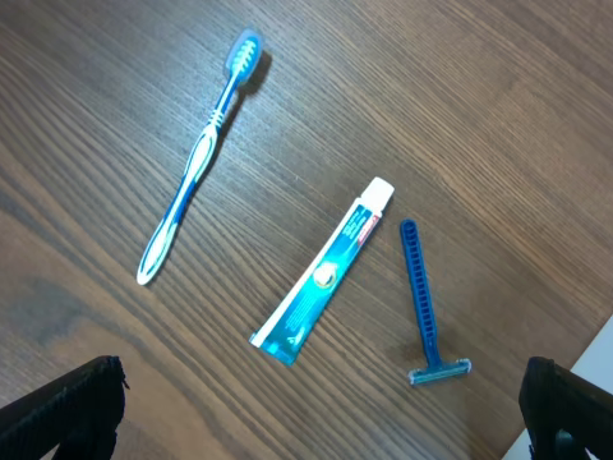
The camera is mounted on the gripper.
Camera distance of the point at (180,325)? Roughly is fine. 30 cm.
Next, the distance between the point at (510,302) and the point at (341,67). Roughly is fine. 21 cm.
Need depth of the point at (7,102) from the camera. Roughly is fine. 30 cm.
I need to know if the point at (510,302) is closer than 20 cm to the camera. Write 1 for yes and 0 for no. 0
Could you work out the distance between the point at (549,76) and the point at (7,102)? Roughly is fine. 39 cm.
From this vantage point, how far off is the point at (510,30)? Roughly is fine. 30 cm.
Roughly how far is the point at (330,183) from the point at (510,30) in the actual scene? Roughly is fine. 18 cm.
Say the depth of the point at (341,67). Roughly is fine. 30 cm.
